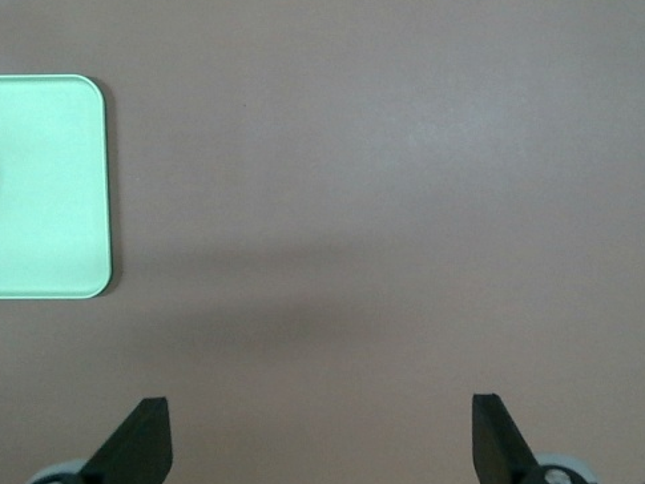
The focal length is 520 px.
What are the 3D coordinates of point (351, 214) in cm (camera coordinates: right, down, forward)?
(3.5, -3.3, 60.7)

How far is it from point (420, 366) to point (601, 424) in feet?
0.760

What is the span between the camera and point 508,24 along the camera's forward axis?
1.853 ft

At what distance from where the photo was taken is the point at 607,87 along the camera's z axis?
1.848 feet

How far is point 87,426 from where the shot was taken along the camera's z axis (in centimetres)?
66.6

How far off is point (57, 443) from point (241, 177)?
40.6 cm

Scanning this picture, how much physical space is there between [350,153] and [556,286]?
0.291 m

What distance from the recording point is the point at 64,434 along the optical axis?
2.196ft

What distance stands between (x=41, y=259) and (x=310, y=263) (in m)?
0.325

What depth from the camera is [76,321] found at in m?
0.651

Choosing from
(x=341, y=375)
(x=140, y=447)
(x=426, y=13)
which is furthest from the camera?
(x=341, y=375)

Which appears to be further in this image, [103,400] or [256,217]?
[103,400]

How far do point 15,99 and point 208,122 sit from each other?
0.232 m

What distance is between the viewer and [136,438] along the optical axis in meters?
0.132

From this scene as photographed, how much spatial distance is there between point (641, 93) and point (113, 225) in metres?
0.641

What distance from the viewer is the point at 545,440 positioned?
61.9 cm

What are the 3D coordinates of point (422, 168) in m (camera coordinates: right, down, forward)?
(0.117, -0.087, 0.593)

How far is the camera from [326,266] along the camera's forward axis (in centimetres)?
61.7

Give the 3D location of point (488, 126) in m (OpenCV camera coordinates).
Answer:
(0.193, -0.134, 0.581)

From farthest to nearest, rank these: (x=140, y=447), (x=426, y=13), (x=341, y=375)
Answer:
1. (x=341, y=375)
2. (x=426, y=13)
3. (x=140, y=447)

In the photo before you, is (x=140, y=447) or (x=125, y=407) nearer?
(x=140, y=447)

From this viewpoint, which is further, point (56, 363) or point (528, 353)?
point (56, 363)

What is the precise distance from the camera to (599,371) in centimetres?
60.3
